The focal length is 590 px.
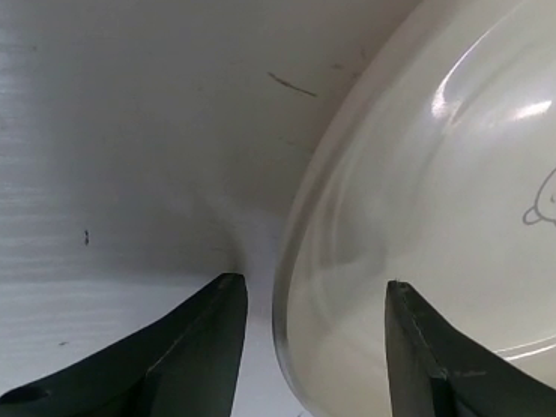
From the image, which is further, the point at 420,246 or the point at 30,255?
the point at 420,246

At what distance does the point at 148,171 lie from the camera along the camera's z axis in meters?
0.12

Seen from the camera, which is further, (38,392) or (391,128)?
(391,128)

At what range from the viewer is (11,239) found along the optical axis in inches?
5.06

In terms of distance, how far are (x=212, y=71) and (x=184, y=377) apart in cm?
5.6

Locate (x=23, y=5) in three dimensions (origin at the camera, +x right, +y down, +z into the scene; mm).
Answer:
(-40, -32, 99)

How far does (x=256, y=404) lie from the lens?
19.7 centimetres

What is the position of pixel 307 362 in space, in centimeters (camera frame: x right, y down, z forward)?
(0.9, 4.6, 17.6)

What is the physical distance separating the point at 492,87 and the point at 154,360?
9.1 centimetres

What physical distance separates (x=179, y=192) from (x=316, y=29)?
46 millimetres

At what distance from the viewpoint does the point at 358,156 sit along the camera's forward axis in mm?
132

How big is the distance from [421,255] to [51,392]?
0.11 m

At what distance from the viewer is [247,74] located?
11.5 cm

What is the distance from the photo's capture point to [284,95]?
0.12 meters

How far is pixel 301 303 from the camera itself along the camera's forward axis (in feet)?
0.53

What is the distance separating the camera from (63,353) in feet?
0.51

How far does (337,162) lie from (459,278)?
0.214 ft

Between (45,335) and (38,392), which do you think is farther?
(45,335)

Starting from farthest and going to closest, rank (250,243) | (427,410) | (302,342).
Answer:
1. (302,342)
2. (250,243)
3. (427,410)

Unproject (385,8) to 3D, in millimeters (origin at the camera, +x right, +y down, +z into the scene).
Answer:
(21, -38, 112)

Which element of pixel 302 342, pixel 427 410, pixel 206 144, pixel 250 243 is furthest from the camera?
pixel 302 342

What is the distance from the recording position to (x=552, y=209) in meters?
0.16

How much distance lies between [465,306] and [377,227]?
5.5 cm
